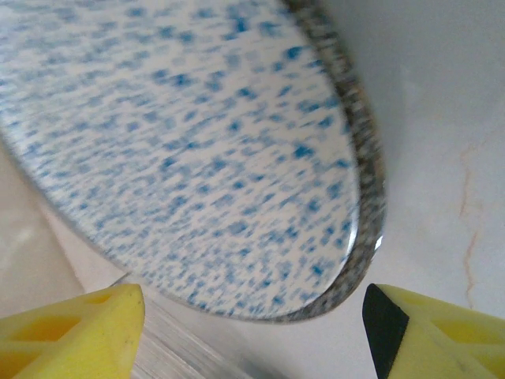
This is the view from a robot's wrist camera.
[request] Starting from the current fingertip position, how should the arm move in the gripper frame to reach the speckled plate seen at (197, 143)? In millimeters, please.
[reply] left 28, up 25 and forward 74
